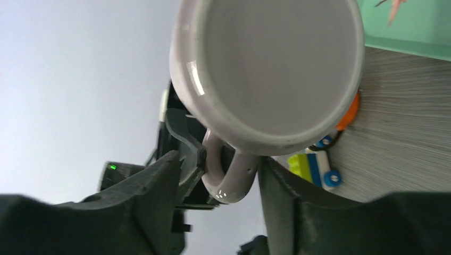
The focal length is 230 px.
Question: The mug stays put; if you carried the green tray located at column 417, row 35 there, would you move it right or left across the image?
Answer: left

Question: Thinking about the mug, would the green tray located at column 417, row 35 need to go farther away from the camera or closer to the camera to end up in the same spot?
Answer: closer

